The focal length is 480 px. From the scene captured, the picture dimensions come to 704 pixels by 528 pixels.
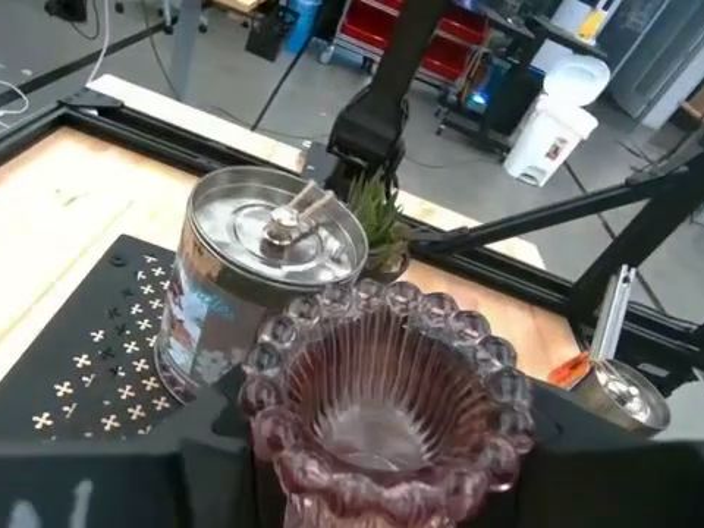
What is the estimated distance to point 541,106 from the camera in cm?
378.3

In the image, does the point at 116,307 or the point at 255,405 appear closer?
the point at 255,405

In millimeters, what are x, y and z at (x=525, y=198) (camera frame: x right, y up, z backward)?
(1321, 500, -3741)

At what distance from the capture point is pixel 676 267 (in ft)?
12.395

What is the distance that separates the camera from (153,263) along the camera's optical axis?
26.8 cm

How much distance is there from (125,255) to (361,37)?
420.7 centimetres

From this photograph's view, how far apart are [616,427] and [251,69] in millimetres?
3765

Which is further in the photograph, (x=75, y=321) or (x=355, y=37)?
(x=355, y=37)

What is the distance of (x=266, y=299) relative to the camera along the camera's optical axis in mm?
170

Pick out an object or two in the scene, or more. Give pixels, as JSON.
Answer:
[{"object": "pink glass holder", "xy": [387, 387]}]

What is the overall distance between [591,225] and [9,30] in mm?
4026

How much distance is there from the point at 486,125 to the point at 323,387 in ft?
14.645

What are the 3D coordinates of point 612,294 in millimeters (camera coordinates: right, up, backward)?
(337, -39, -640)

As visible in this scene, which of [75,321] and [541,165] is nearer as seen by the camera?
[75,321]

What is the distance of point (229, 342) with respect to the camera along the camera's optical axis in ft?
0.597

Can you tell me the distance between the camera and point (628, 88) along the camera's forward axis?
5.056 meters

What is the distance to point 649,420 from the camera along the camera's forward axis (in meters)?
0.439

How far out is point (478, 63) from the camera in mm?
4017
